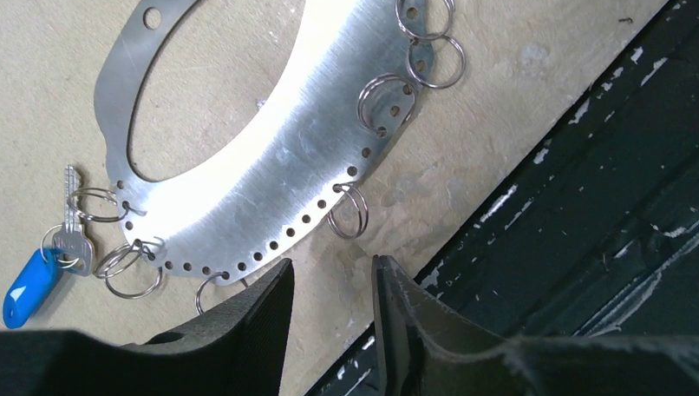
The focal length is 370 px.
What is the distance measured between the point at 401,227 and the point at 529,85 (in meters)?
0.073

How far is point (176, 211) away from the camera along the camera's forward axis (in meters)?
0.171

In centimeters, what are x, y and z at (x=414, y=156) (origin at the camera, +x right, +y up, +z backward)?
(2.6, 1.7, -15.0)

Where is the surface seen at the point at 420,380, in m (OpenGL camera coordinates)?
(0.012, -0.030, -0.060)

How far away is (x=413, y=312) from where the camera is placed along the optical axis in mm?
89

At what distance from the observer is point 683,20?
125mm

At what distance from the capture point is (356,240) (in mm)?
160

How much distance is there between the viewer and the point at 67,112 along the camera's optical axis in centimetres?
17.4

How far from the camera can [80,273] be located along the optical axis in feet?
0.601

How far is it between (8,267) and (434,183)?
219mm

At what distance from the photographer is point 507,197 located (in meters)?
0.145

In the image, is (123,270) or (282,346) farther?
(123,270)

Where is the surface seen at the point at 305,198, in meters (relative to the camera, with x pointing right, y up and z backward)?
(-0.019, 0.000, -0.160)

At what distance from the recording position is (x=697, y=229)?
13.2 centimetres

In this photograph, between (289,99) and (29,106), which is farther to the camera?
(29,106)

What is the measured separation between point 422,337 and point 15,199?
8.46 inches

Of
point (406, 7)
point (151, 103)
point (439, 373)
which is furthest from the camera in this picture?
point (151, 103)

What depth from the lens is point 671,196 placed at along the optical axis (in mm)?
132

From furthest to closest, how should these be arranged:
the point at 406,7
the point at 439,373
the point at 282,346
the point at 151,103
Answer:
1. the point at 151,103
2. the point at 406,7
3. the point at 282,346
4. the point at 439,373

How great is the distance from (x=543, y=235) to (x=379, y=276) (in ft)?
0.219

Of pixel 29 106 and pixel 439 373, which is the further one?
pixel 29 106

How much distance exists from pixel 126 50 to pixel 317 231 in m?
0.115

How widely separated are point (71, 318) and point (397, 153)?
0.610 ft
